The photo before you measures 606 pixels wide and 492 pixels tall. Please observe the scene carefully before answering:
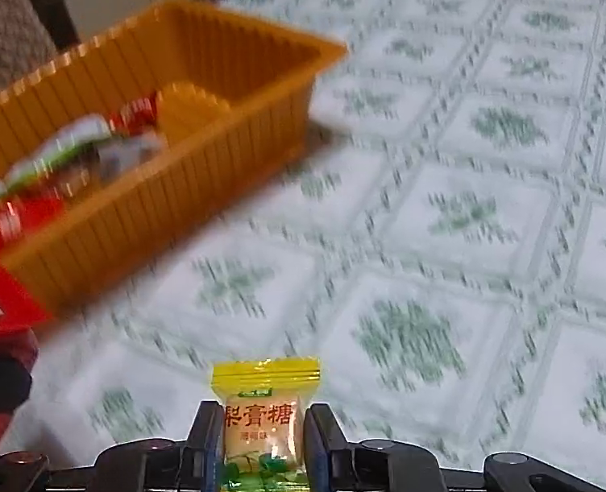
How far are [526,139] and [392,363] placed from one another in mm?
180

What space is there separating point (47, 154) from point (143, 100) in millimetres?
82

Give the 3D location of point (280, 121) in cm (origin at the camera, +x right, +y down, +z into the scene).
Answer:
(-1.3, -7.3, 34.7)

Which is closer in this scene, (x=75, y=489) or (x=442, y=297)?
(x=75, y=489)

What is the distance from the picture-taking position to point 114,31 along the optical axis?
0.436 meters

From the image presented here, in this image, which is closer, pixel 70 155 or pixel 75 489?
pixel 75 489

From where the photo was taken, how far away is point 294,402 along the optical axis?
146 millimetres

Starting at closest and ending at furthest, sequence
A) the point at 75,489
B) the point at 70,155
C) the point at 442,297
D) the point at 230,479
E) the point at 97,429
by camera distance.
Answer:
the point at 75,489
the point at 230,479
the point at 97,429
the point at 442,297
the point at 70,155

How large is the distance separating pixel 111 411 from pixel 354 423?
112mm

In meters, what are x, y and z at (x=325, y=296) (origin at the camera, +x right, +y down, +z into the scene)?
(0.011, 0.024, 0.290)

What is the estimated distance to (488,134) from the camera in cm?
36.0

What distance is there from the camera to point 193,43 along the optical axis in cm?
44.6

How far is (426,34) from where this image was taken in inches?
18.57

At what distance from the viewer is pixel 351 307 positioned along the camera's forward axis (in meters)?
0.283

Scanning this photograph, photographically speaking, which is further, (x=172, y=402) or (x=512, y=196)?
(x=512, y=196)

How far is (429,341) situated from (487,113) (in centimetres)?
18.5

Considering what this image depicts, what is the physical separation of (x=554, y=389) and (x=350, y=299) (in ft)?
0.343

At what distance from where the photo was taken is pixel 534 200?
0.312 metres

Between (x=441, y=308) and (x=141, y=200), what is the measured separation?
0.158 metres

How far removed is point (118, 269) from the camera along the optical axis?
32.4 centimetres

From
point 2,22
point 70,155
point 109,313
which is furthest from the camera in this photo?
point 2,22

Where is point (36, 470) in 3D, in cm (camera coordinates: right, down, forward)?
(-4.1, 3.5, 8.2)

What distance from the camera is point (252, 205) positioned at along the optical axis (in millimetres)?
348
